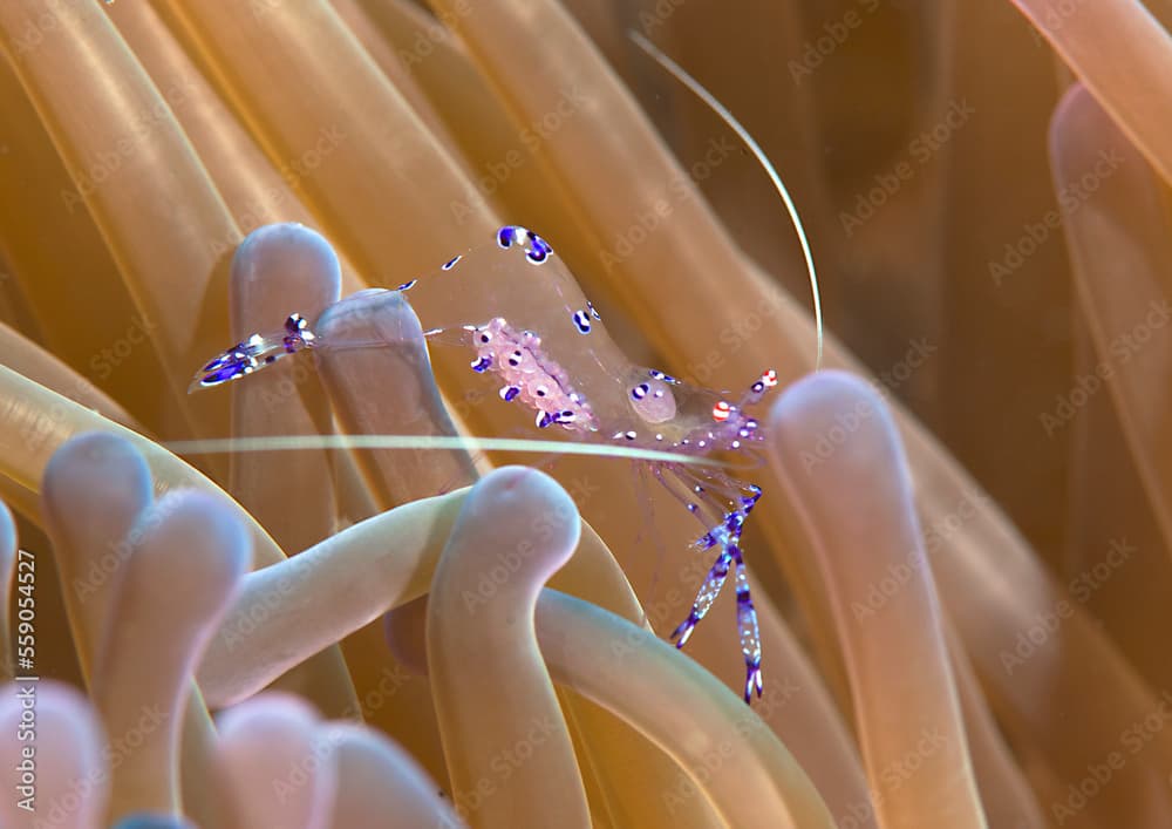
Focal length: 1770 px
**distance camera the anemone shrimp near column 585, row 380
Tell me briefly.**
Roughly 6.6 cm.

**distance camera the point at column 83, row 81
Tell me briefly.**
Roughly 6.6 cm.

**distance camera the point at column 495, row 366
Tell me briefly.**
Roughly 6.6 cm.

